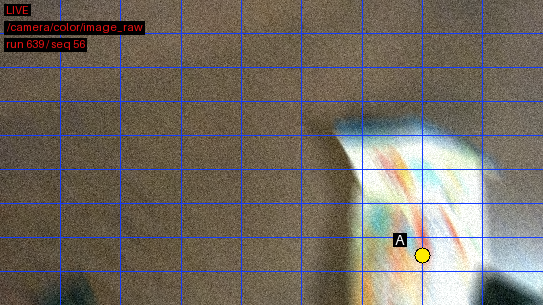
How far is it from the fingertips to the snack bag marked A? 22.8 centimetres
